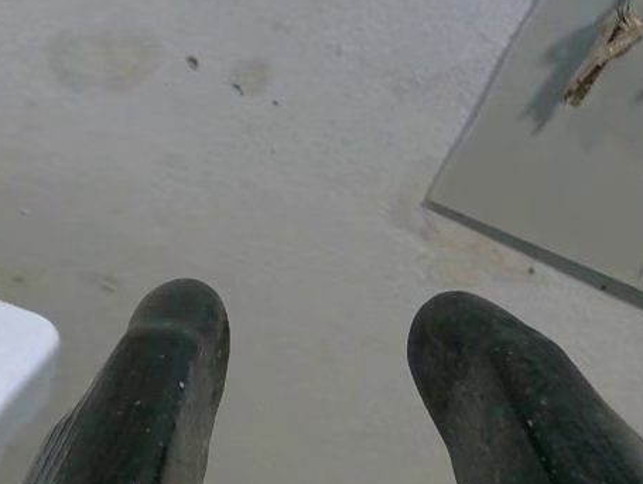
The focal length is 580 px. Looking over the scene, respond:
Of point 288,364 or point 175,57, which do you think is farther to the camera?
point 288,364

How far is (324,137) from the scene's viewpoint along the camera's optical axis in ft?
1.294

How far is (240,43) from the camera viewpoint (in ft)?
1.227

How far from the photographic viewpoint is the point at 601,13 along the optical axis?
359 mm

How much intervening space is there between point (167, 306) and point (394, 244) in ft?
1.118

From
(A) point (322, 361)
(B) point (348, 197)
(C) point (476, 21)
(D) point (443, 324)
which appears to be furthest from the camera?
(A) point (322, 361)

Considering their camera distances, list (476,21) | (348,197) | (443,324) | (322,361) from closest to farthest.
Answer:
(443,324) < (476,21) < (348,197) < (322,361)

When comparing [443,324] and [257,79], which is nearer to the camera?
[443,324]

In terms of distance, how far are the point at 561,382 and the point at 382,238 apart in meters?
0.347

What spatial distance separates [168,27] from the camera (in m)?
0.371

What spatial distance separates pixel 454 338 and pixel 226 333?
40mm

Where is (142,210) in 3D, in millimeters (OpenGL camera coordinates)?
(-132, 23, -415)

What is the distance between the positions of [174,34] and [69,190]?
0.450 feet

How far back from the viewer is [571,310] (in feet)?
1.412

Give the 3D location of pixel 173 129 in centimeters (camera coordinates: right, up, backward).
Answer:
(-10.3, 7.8, -39.4)

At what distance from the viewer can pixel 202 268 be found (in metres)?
0.430

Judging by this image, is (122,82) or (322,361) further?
(322,361)

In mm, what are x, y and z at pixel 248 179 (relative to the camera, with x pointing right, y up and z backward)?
(-52, 44, -405)

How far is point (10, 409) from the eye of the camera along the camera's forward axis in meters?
0.269

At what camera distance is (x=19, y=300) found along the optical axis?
44.4 cm

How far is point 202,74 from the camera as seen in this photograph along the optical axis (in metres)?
0.381

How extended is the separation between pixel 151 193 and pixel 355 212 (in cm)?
14.8

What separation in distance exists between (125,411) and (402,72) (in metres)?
0.350
